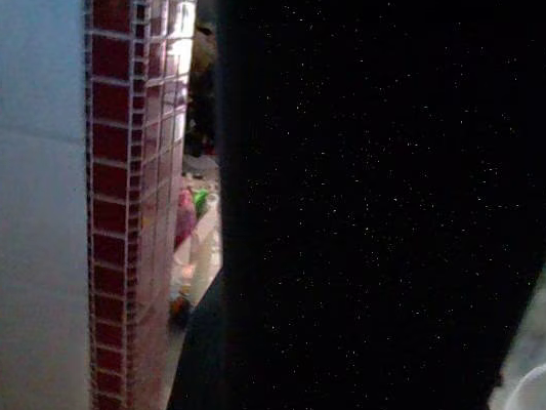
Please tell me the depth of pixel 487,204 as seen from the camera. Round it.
6 centimeters
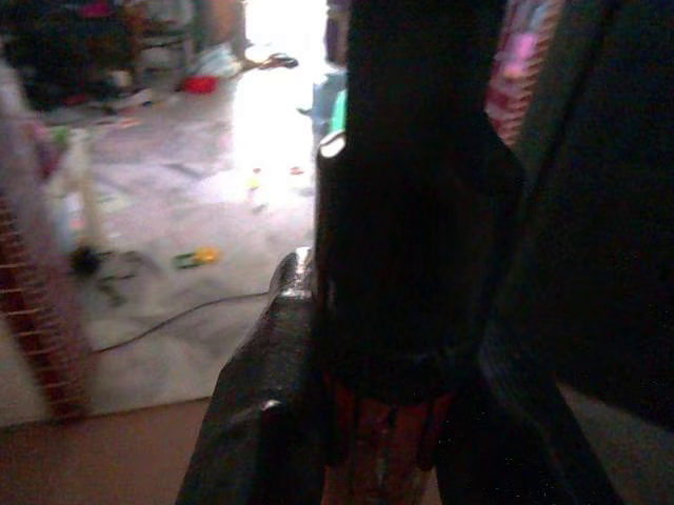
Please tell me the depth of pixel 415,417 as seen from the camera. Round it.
6 centimeters
